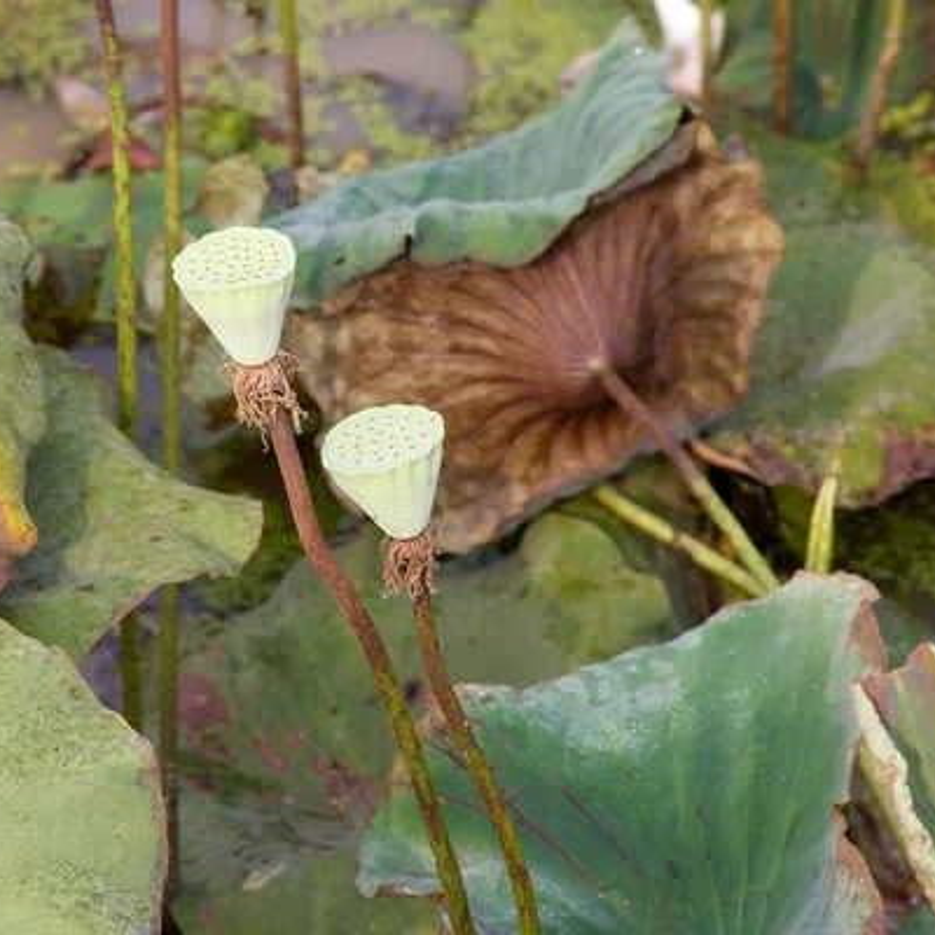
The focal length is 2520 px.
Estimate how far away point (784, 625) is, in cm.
160.3
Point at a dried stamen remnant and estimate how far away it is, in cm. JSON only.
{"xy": [267, 391], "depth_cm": 123.6}
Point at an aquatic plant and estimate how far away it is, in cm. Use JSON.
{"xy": [272, 405], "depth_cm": 123.4}
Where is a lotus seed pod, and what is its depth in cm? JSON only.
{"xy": [239, 288], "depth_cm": 120.5}
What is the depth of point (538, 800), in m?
1.599
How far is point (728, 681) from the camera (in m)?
1.604
